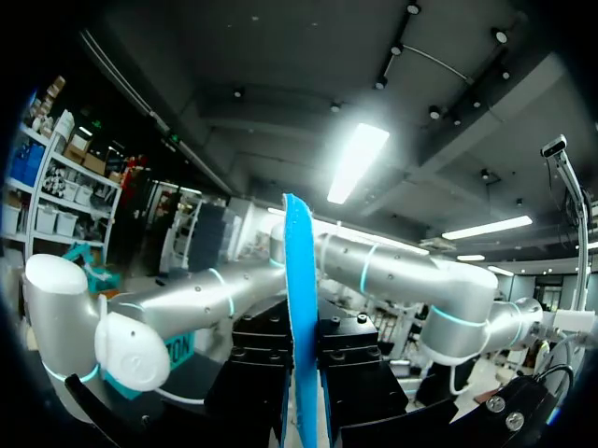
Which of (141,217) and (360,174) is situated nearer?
(360,174)

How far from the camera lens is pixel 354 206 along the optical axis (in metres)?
5.99

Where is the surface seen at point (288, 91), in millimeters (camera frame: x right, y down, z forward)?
(-271, -1952, 2223)

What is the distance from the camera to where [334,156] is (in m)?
3.81

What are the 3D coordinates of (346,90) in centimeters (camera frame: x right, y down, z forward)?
(47.8, -176.9, 196.8)

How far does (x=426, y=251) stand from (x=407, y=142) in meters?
4.83

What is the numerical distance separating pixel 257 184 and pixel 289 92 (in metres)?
4.51

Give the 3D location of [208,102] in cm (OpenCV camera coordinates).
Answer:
(-177.9, -233.1, 265.5)

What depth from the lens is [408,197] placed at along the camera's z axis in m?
4.28

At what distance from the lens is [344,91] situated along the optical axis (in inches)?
79.36

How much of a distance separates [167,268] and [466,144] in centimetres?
560.4

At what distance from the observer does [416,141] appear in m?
2.44

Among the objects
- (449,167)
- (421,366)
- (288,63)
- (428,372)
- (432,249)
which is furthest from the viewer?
(432,249)

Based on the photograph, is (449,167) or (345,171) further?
(449,167)

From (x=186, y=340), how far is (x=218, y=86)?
3.32 metres

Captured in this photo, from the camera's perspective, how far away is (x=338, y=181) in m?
2.77

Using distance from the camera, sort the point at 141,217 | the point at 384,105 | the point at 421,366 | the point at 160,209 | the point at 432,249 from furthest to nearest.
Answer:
the point at 432,249 > the point at 160,209 > the point at 141,217 > the point at 384,105 > the point at 421,366

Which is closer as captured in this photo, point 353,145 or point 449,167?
point 353,145

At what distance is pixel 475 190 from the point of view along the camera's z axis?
2548 mm

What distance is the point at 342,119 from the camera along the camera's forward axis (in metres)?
2.56

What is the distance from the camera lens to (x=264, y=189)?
646.9 cm

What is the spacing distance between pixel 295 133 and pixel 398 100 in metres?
1.62

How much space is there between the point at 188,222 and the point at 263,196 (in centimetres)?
304.3
